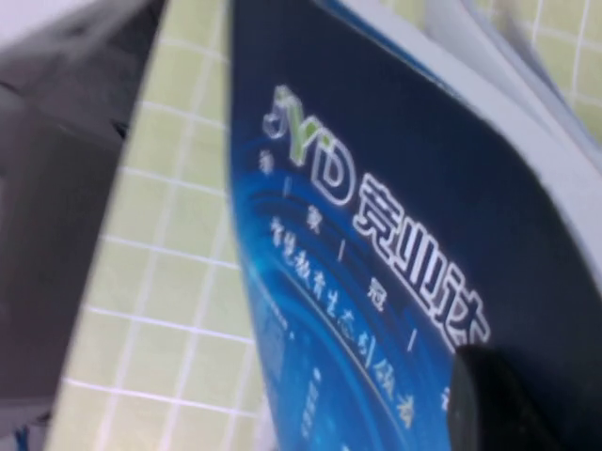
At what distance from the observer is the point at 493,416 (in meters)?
0.086

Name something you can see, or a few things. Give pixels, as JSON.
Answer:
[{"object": "large thin magazine", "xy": [376, 263]}]

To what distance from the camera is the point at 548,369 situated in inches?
3.92

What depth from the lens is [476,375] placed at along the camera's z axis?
100 mm
